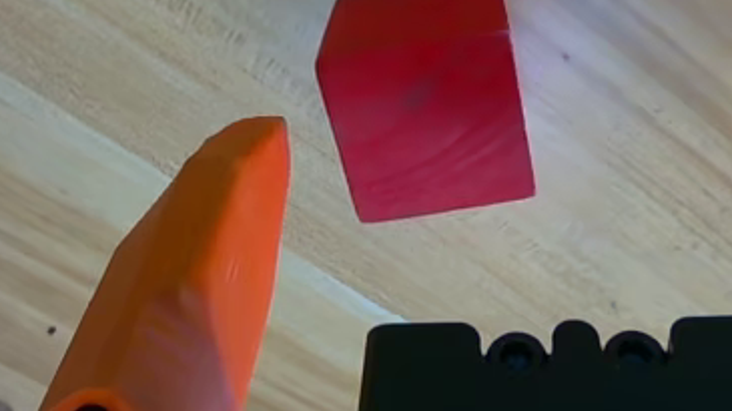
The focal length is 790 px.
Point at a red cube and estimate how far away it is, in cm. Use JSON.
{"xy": [416, 69], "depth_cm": 15.4}
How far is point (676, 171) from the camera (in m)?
0.218
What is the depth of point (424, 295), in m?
0.234
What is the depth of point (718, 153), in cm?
21.6
